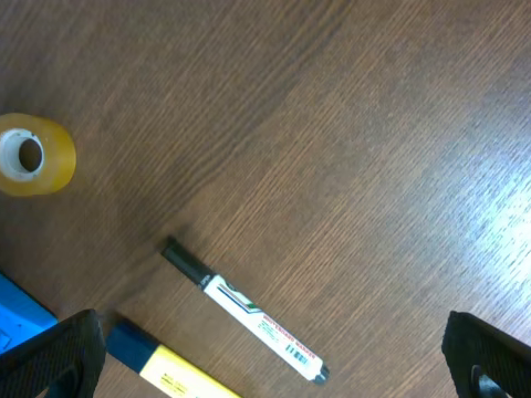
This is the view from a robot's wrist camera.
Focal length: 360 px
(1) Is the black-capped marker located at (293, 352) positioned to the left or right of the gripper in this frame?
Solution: right
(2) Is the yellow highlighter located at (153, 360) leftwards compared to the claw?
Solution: yes
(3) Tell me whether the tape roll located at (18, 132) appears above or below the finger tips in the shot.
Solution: above
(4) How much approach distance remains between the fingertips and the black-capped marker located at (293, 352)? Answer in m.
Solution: approximately 0.100 m
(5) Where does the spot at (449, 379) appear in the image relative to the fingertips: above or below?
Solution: below
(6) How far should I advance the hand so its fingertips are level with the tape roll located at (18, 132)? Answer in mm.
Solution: approximately 159 mm
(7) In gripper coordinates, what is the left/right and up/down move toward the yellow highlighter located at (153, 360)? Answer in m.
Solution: left 0.084 m / down 0.130 m
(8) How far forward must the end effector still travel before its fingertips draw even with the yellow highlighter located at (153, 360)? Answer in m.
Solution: approximately 0.102 m
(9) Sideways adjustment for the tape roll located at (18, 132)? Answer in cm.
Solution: left 17.2 cm
